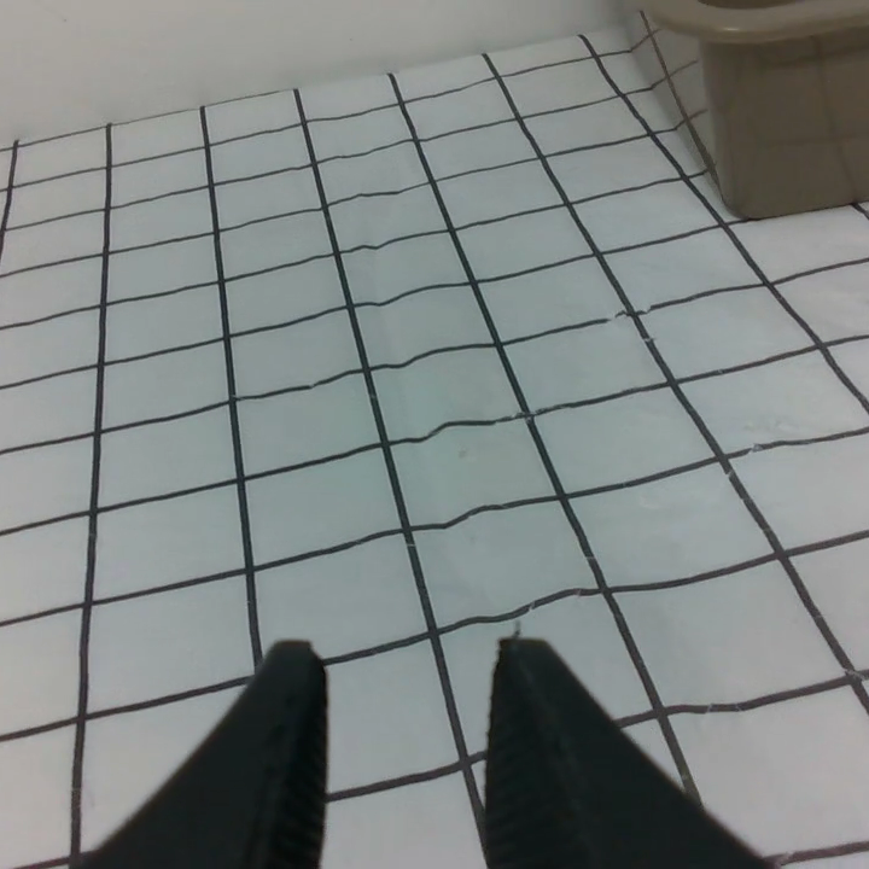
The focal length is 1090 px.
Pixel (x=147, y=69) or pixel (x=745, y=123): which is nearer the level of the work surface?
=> pixel (x=147, y=69)
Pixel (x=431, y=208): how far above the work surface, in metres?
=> 0.000
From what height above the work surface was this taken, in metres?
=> 0.238
